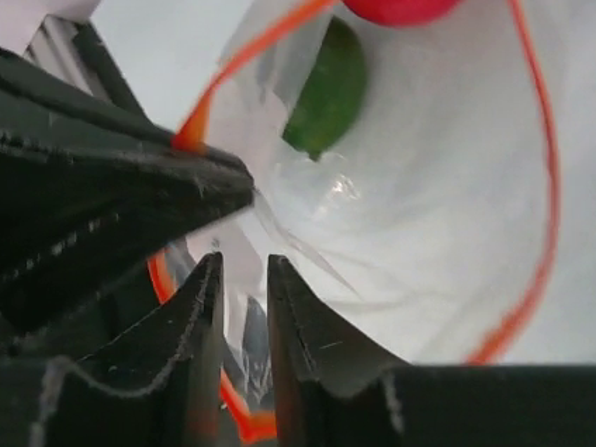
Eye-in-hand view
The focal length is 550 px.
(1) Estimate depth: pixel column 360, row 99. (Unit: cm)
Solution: 34.6 cm
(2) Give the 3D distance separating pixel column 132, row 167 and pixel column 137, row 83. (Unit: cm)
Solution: 35.1 cm
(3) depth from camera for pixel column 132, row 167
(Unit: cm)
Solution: 14.1 cm
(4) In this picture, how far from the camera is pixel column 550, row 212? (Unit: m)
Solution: 0.302 m
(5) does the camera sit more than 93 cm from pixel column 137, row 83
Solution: No
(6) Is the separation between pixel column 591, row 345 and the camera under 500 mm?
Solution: Yes
